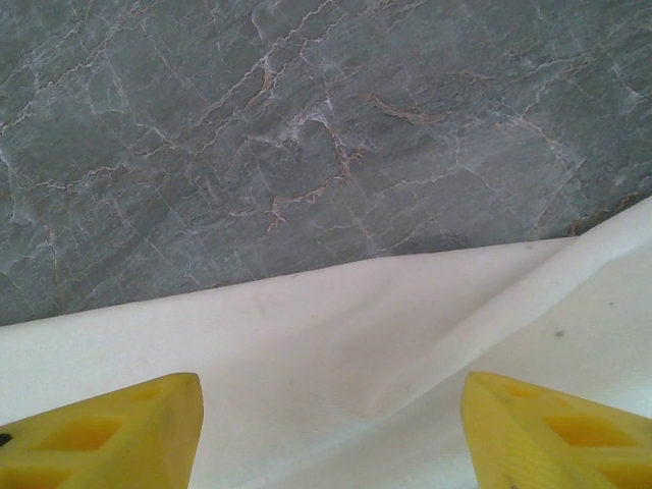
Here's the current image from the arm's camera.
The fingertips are 5.0 centimetres off the countertop.
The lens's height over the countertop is 14.2 centimetres.
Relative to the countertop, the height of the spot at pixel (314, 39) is 0.0 centimetres.
